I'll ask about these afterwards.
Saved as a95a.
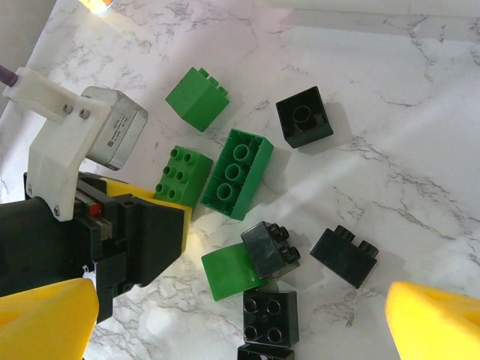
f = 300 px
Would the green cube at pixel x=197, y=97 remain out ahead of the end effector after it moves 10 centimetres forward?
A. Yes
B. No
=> A
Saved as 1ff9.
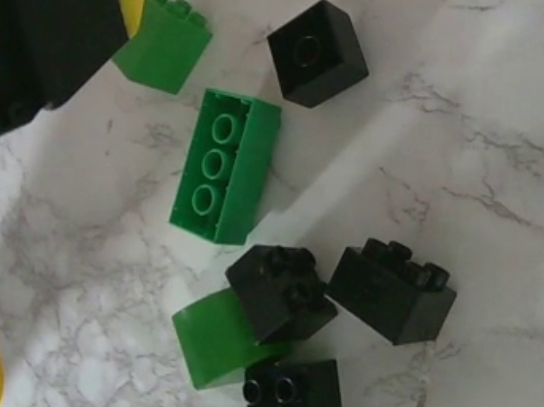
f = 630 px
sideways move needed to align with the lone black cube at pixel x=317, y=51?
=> 0.4 centimetres right
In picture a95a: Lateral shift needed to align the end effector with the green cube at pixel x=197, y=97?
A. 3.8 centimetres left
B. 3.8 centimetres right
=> A
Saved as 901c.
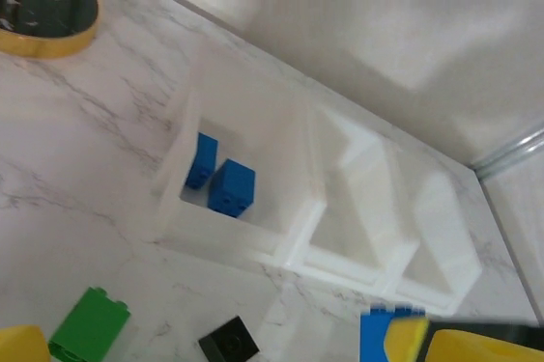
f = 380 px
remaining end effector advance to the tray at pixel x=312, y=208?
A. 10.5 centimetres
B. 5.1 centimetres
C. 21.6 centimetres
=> C
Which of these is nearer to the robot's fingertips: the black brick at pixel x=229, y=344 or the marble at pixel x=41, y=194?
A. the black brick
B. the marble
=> A
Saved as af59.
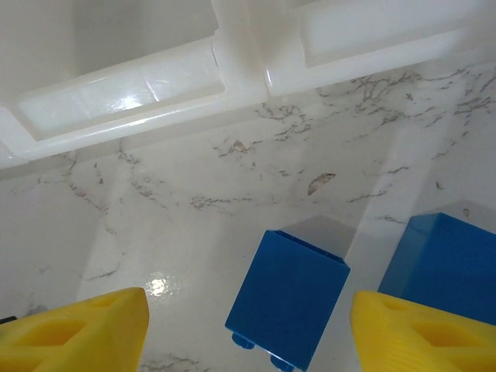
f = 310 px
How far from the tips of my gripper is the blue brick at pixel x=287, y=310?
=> 1.8 centimetres
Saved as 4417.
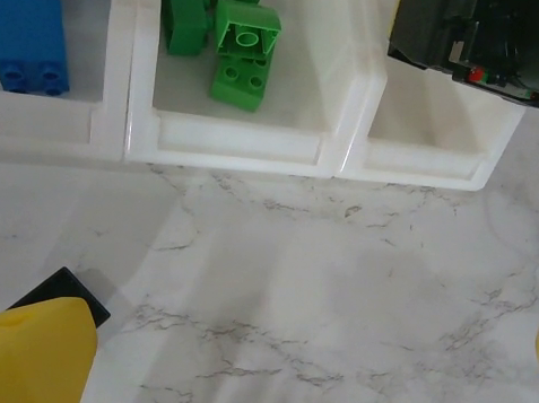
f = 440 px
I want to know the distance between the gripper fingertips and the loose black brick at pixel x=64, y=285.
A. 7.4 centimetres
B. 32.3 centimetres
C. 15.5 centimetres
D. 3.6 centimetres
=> C
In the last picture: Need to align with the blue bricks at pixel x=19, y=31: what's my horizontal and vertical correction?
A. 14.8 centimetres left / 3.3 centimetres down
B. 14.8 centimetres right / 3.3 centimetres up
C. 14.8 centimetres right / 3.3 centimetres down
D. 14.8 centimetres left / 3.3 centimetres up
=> D
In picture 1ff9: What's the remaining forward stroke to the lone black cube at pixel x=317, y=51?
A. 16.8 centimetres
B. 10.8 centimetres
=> A
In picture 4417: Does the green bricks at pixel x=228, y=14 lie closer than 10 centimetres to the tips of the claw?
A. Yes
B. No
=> B
